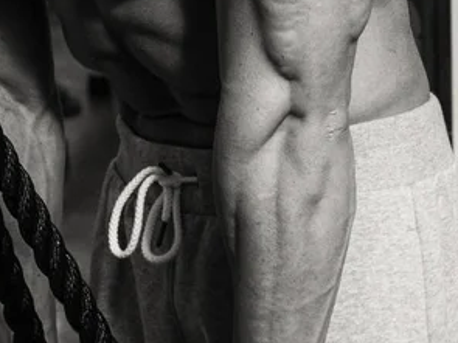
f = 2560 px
Give an estimate of the distance between the drawstring knot located at (154,213) and the black braided rope located at (61,270).
A: 0.2 ft
B: 0.4 ft
C: 0.1 ft
-> B
What's the grasp width for the drawstring knot located at (154,213)?
A: 0.2 ft
B: 0.3 ft
-> A
How far is the drawstring knot located at (154,213) from where the picture was taken?
A: 11.3 ft
B: 7.1 ft
-> B
What's the z-distance of the black braided rope located at (61,270) from the camera?
A: 3.6 ft
B: 13.2 ft
C: 6.9 ft
D: 1.9 ft
-> C
